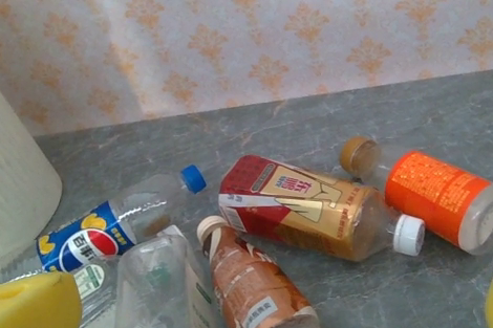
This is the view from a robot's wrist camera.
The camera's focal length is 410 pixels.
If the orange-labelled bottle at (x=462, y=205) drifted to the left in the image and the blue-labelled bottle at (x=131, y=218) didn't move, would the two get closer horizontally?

yes

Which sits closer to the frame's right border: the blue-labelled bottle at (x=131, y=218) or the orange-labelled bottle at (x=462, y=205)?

the orange-labelled bottle

